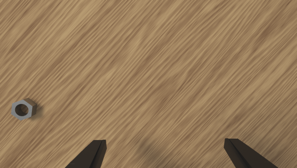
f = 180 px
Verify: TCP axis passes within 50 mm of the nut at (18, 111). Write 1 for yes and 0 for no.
0

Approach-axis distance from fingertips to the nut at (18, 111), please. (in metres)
About 0.033 m.

